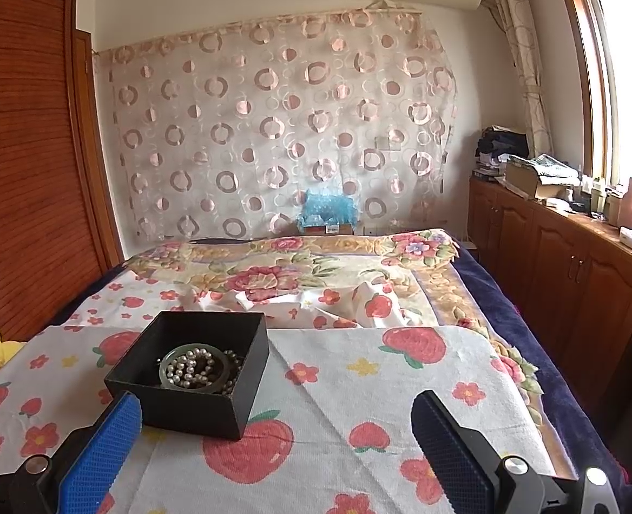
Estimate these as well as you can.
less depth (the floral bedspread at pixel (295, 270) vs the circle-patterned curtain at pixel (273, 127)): the floral bedspread
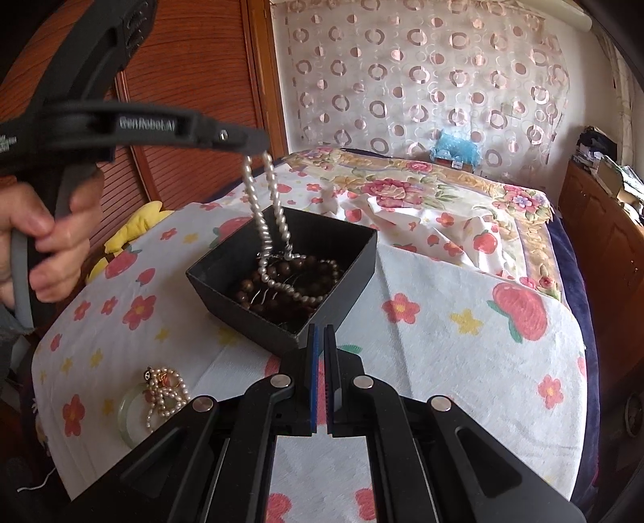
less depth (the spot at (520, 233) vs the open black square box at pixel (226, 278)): the open black square box at pixel (226, 278)
